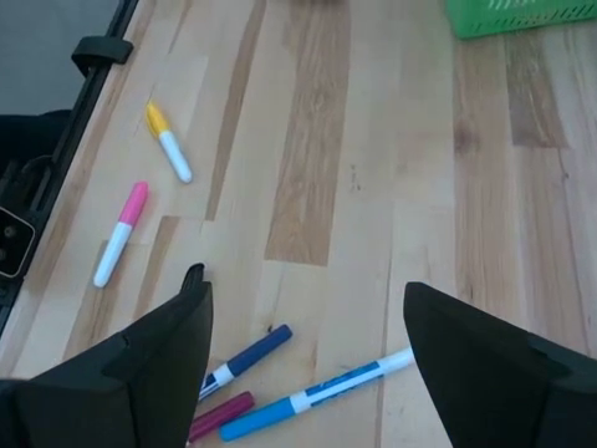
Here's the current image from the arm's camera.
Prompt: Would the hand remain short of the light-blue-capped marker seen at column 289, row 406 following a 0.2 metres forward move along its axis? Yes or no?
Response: no

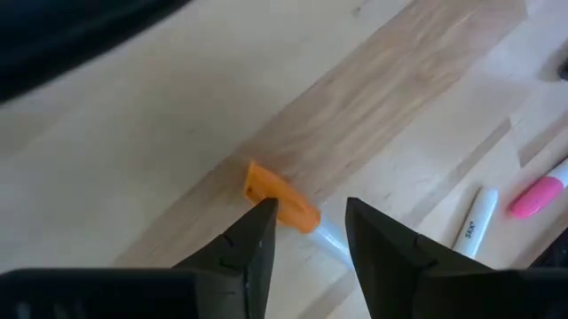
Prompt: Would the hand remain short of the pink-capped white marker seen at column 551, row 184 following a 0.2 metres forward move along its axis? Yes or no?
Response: no

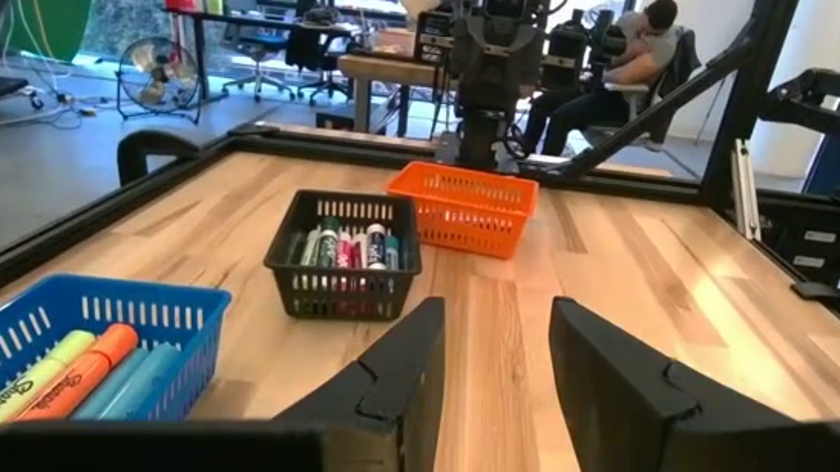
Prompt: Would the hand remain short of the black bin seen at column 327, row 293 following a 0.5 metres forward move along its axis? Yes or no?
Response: no

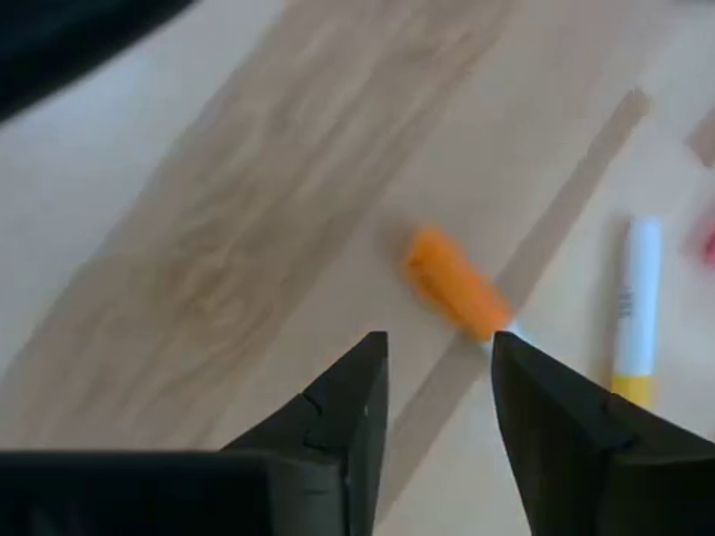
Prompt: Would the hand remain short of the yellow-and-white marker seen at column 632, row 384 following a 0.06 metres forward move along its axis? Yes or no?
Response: no

